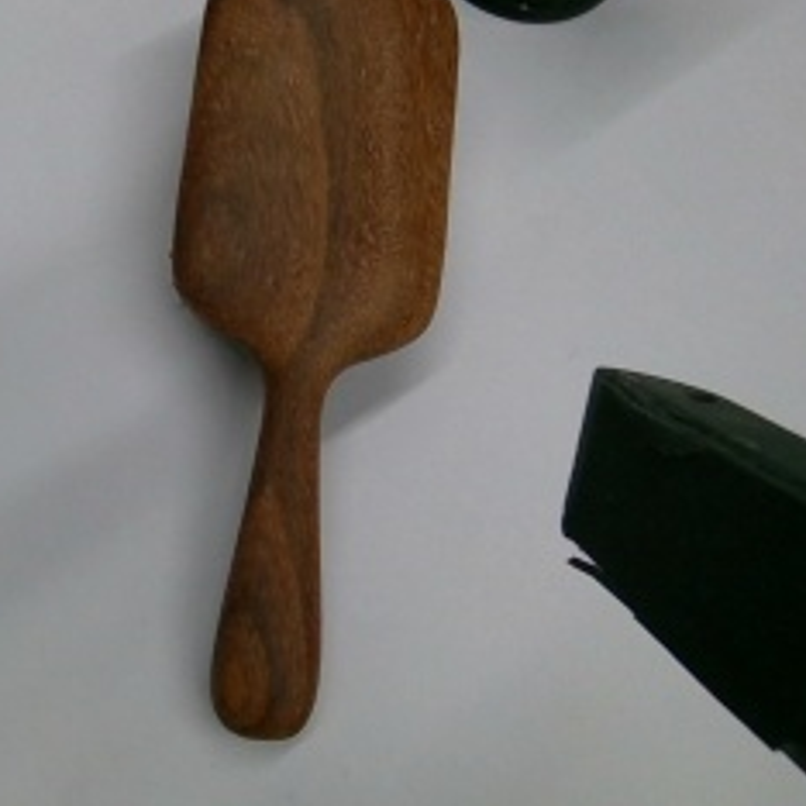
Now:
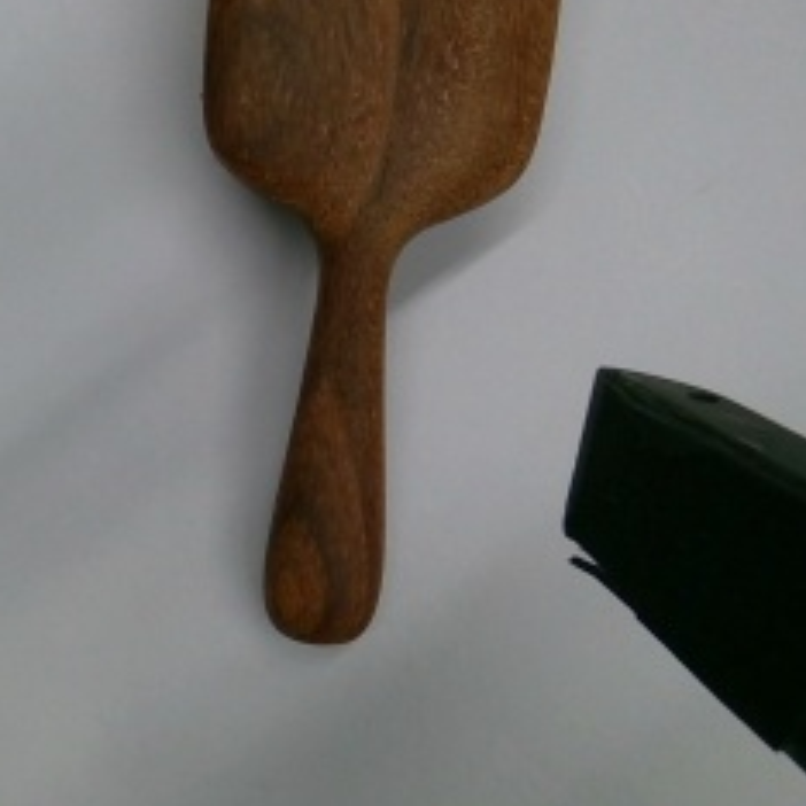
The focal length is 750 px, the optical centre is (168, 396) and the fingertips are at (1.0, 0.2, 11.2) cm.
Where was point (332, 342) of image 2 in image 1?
[274, 455]
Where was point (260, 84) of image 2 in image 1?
[219, 243]
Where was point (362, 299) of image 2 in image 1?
[300, 419]
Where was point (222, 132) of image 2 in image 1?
[187, 279]
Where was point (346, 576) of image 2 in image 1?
[287, 668]
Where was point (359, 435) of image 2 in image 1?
[298, 537]
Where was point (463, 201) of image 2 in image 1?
[381, 344]
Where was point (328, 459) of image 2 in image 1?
[271, 556]
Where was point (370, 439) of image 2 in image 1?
[308, 541]
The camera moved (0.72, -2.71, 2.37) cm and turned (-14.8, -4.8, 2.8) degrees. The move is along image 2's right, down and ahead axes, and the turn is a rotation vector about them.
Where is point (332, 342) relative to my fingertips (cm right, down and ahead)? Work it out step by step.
Same point in image 1: (274, 455)
Lens distortion: small
With the camera's turn undone = (274, 455) rotated by (14.8, 4.8, -2.8) degrees = (339, 252)
Shift in y = 252 - 342 = -90 px
Pixels from centre = 252 - 396 = -144 px
Depth = (focal length * move down - pixels from centre * move ahead) / shift = (750 * (-2.71) - (-144) * 2.37) / (-90) = (-2032.5 - (-341.28)) / (-90) = -1691.22 / (-90) = 18.8 cm
Right of the camera = (x - centre x) * depth / focal length = (332 - 168) * 18.8 / 750 = 4.1 cm
Down from the camera = (y - centre y) * depth / focal length = (342 - 396) * 18.8 / 750 = -1.4 cm
From the fingertips = (right, down, depth) - fingertips = (4.1, -1.4, 18.8) - (1.0, 0.2, 11.2) = (3.1, -1.6, 7.6) cm
Between the fingers? no
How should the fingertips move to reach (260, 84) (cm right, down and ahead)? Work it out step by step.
Same point in image 1: (219, 243)
Lens distortion: small
With the camera's turn undone = (219, 243) rotated by (14.8, 4.8, -2.8) degrees = (277, 18)
Shift in y = 18 - 84 = -66 px
Pixels from centre = 18 - 396 = -378 px
Depth = (focal length * move down - pixels from centre * move ahead) / shift = (750 * (-2.71) - (-378) * 2.37) / (-66) = (-2032.5 - (-895.86)) / (-66) = -1136.64 / (-66) = 17.2 cm
Right of the camera = (x - centre x) * depth / focal length = (260 - 168) * 17.2 / 750 = 2.1 cm
Down from the camera = (y - centre y) * depth / focal length = (84 - 396) * 17.2 / 750 = -7.2 cm
From the fingertips = (right, down, depth) - fingertips = (2.1, -7.2, 17.2) - (1.0, 0.2, 11.2) = (1.1, -7.4, 6.0) cm
Between the fingers? no
